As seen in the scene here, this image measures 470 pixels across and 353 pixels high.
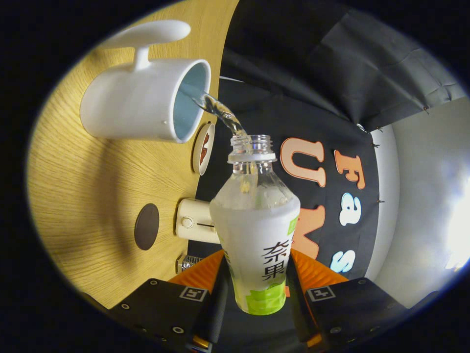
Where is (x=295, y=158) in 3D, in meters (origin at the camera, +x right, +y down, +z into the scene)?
(0.304, -0.108, 0.778)

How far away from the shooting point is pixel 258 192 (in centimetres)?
8.6

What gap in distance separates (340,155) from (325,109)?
0.399m

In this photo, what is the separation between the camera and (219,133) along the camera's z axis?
0.757 m

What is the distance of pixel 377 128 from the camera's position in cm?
92.7

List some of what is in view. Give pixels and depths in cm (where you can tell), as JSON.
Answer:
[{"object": "knob", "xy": [187, 221], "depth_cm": 37.3}, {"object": "dark round coaster", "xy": [146, 226]}, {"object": "wooden table", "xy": [88, 186]}, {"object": "clear plastic bottle", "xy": [255, 231]}, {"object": "white mug", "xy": [138, 106]}]

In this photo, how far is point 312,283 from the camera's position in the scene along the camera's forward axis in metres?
0.068

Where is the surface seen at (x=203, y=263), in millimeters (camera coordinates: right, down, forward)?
(-28, 78, 109)

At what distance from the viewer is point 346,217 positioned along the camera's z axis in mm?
748

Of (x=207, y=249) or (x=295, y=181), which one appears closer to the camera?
(x=207, y=249)

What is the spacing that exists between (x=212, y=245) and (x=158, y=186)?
18.11 inches

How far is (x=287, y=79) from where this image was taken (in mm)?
747

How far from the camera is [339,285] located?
0.054 metres

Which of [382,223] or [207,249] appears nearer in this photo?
[207,249]

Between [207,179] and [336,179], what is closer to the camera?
[207,179]

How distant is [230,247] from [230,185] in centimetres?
4.5

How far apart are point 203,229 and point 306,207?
21.04 inches

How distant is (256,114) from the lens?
818 mm
